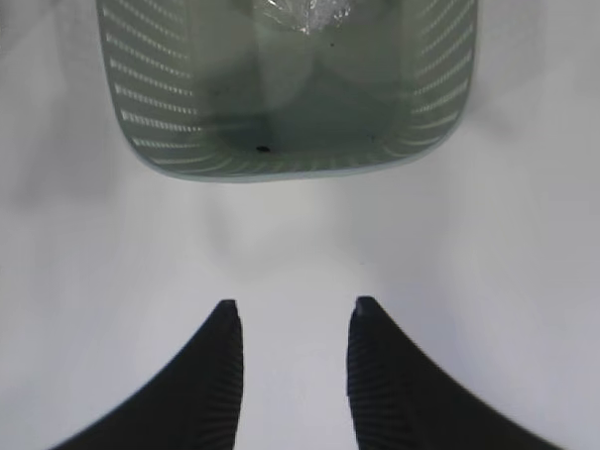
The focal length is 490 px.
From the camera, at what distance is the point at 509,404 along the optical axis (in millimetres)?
279

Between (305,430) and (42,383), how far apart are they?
0.17 meters

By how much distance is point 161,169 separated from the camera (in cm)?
19.6

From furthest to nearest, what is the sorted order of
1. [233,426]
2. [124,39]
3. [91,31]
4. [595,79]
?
[91,31], [595,79], [124,39], [233,426]

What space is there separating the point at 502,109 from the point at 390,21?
0.08 meters

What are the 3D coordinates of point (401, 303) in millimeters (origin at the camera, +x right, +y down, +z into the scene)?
(58, 45, 282)

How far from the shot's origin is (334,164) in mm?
235

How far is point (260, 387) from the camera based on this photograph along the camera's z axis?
29.2cm

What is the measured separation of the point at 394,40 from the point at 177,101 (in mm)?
127

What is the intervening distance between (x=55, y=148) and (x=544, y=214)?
0.29m

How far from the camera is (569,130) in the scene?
27.0cm

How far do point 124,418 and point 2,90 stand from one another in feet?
1.00

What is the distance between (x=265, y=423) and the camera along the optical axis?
29.3 centimetres

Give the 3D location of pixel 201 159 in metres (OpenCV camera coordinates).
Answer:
(-0.052, -0.035, 0.255)

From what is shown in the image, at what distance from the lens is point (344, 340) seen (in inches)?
11.28

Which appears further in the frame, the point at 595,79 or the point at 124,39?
the point at 595,79

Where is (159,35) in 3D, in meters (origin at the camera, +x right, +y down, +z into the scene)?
(-0.075, -0.101, 0.256)

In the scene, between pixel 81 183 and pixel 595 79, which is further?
pixel 81 183

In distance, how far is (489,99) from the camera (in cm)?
27.3

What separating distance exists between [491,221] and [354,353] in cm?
19.5

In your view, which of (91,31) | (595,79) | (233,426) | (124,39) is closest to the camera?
(233,426)

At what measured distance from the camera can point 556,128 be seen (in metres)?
0.27
